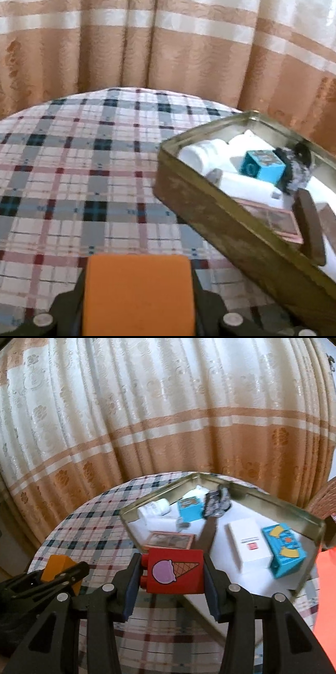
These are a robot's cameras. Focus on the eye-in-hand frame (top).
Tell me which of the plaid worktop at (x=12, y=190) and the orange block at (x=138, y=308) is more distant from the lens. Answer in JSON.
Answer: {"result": "plaid worktop"}
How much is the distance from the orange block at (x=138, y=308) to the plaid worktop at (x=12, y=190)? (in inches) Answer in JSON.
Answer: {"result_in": 8.0}
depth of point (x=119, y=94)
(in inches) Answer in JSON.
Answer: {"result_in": 16.0}
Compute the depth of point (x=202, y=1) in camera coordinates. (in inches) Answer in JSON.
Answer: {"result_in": 15.7}
